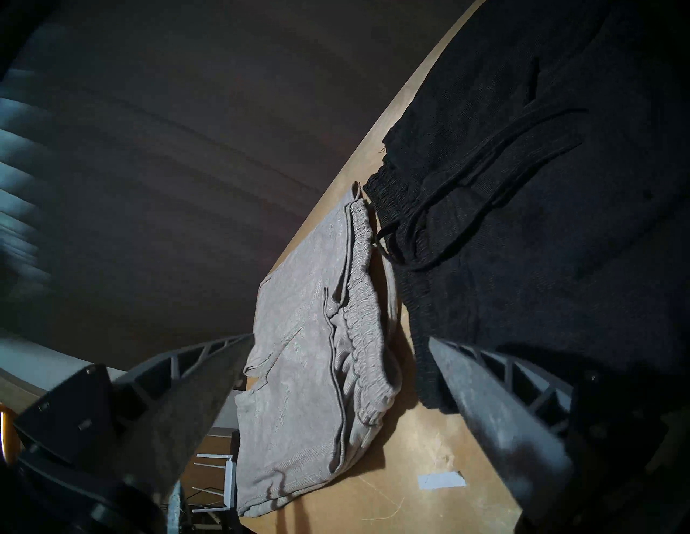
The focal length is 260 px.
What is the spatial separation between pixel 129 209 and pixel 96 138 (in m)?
0.373

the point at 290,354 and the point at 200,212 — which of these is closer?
the point at 290,354

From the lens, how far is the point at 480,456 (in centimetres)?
15.3

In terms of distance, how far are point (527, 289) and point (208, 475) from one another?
198.0 centimetres

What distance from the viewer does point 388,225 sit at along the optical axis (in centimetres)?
27.0

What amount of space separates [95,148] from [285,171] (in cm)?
80.9

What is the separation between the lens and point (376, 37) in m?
0.717

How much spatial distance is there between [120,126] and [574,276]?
1.318 metres

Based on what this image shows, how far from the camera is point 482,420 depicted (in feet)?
0.236

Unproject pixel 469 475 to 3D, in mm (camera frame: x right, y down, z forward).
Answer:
(87, 143, 153)

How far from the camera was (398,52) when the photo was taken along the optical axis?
75.5cm

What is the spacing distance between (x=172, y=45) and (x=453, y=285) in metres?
1.064

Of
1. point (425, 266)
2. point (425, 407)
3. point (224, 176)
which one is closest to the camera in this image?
point (425, 407)

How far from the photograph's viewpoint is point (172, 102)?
813 mm

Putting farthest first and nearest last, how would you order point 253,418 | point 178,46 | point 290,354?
point 178,46, point 253,418, point 290,354

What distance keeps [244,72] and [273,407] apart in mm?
960

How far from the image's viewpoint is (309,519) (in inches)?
10.70

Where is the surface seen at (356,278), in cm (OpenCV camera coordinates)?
(1.7, 1.5, 29.1)

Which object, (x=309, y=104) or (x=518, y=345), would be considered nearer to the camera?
(x=518, y=345)

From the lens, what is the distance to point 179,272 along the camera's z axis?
4.936ft

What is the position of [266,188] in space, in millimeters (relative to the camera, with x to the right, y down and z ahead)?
(-323, -337, 1121)

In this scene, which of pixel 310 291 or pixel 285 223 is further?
pixel 285 223

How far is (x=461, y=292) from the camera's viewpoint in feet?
0.599
